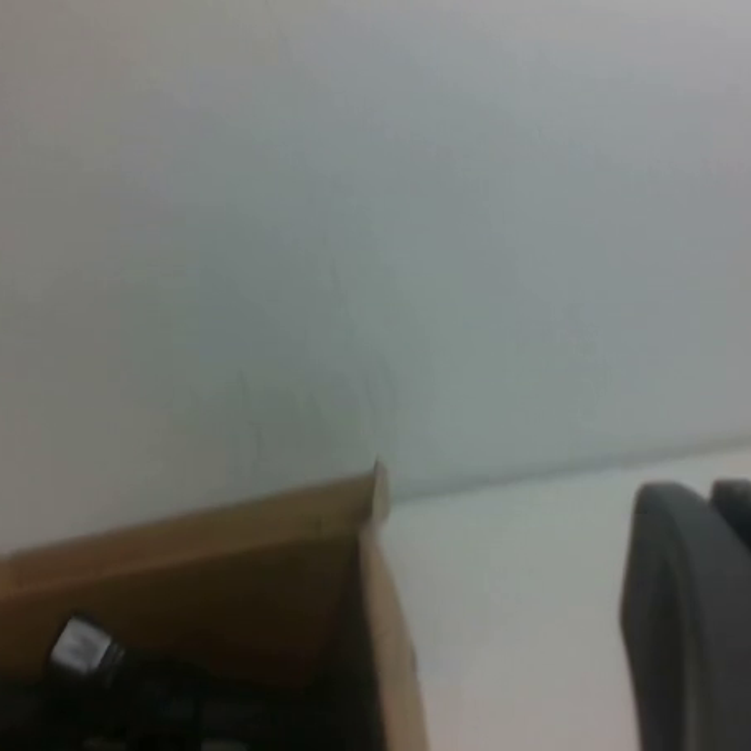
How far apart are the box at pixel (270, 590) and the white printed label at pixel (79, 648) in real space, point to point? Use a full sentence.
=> A straight line from the box at pixel (270, 590) to the white printed label at pixel (79, 648) would be 12.6 centimetres long.
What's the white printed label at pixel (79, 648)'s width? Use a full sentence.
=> For the white printed label at pixel (79, 648), the width is 2.8 centimetres.
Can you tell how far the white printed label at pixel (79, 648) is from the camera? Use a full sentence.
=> Measured from the camera, the white printed label at pixel (79, 648) is 57.1 centimetres away.
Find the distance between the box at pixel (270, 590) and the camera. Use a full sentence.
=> From where the picture was taken, the box at pixel (270, 590) is about 63.6 centimetres away.
